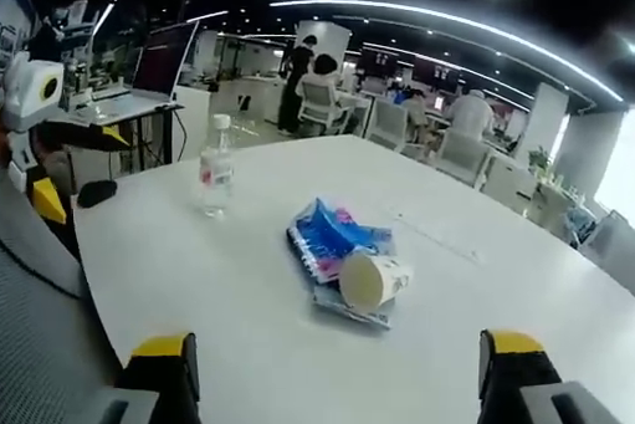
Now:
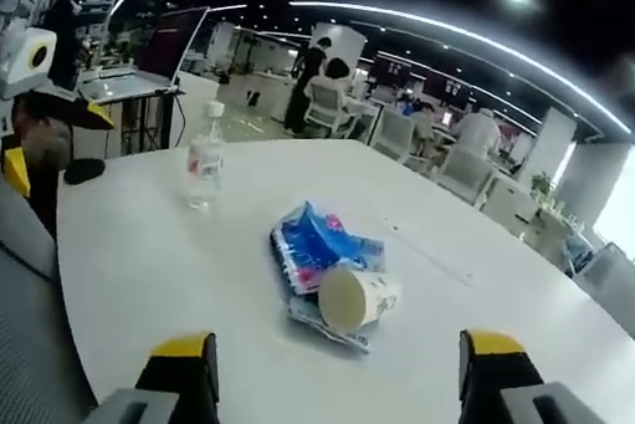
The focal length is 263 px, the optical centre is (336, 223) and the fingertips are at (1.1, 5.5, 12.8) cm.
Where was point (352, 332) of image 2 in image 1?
[372, 311]
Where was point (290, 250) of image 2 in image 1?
[307, 245]
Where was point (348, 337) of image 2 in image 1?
[370, 316]
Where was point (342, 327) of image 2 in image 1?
[363, 307]
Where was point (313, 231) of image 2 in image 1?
[327, 225]
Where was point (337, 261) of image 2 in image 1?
[352, 249]
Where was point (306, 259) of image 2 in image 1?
[322, 251]
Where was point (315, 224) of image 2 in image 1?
[327, 218]
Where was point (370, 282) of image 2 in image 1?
[384, 264]
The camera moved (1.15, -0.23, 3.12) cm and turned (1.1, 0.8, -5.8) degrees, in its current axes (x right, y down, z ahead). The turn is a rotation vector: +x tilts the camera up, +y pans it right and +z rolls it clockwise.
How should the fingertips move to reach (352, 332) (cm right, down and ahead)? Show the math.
Match in image 1: (372, 311)
Lens distortion: too large to triangulate
Depth by eye ≈ 28.9 cm
Right of the camera ≈ 1.9 cm
Down from the camera ≈ 12.8 cm
From the fingertips = (right, down, depth) − fingertips = (1.9, 12.8, 28.9) − (1.1, 5.5, 12.8) = (0.8, 7.3, 16.1) cm
Between the fingers? no
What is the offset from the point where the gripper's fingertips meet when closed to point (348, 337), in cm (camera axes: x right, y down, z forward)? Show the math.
Match in image 1: (370, 316)
Lens distortion: too large to triangulate
Depth by eye ≈ 27.9 cm
Right of the camera ≈ 1.4 cm
Down from the camera ≈ 13.0 cm
From the fingertips = (right, down, depth) − fingertips = (1.4, 13.0, 27.9) − (1.1, 5.5, 12.8) = (0.3, 7.5, 15.1) cm
Between the fingers? no
